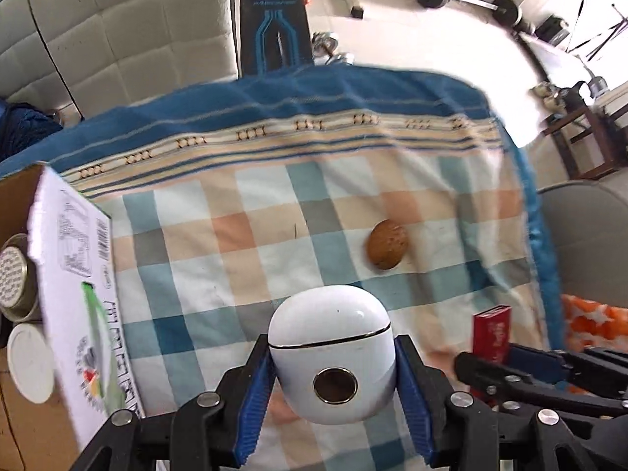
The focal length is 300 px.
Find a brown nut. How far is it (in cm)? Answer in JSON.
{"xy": [386, 244], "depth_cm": 24.2}
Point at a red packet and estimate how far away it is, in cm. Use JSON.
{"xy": [491, 324], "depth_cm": 15.4}
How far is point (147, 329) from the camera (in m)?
0.201
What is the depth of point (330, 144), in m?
0.241
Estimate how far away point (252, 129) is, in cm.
23.1
